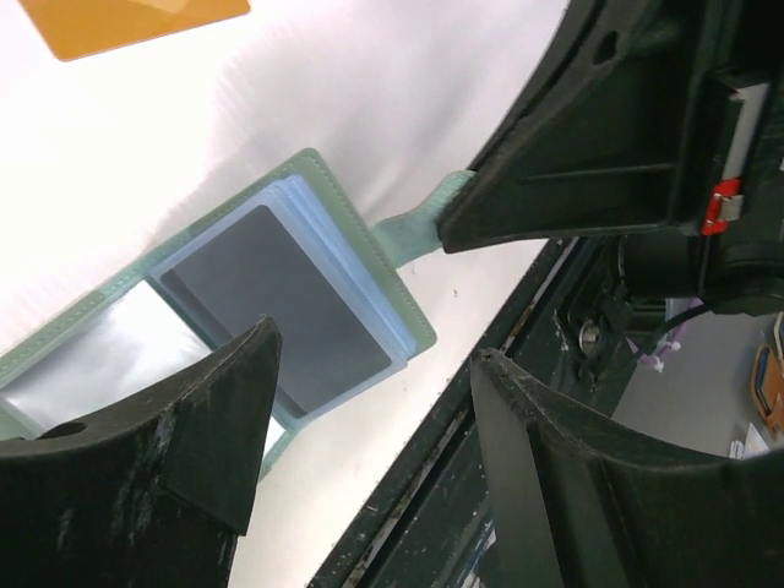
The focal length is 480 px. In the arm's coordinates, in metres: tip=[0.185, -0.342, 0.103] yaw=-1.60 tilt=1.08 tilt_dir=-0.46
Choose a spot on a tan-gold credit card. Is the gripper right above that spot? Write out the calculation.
Tan-gold credit card: at (77, 30)
Spot straight below the gripper: (293, 353)
Offset right in the picture ≈ -0.076 m
Offset up in the picture ≈ 0.120 m
Picture right, in the arm's axes = (cos(yaw), sin(yaw)) = (cos(-1.60), sin(-1.60)) = (-0.029, -1.000)
Picture up, in the arm's axes = (-sin(yaw), cos(yaw)) = (1.000, -0.029)
Move = offset right * picture right + offset up * picture up = -0.076 * (-0.029, -1.000) + 0.120 * (1.000, -0.029) = (0.122, 0.073) m
New position = tip + move = (0.185, -0.342) + (0.122, 0.073) = (0.307, -0.269) m
Distance to move = sqrt(0.122^2 + 0.073^2) = 0.142 m
Lined up (within 0.02 m)? 0.142 >= 0.02, so no
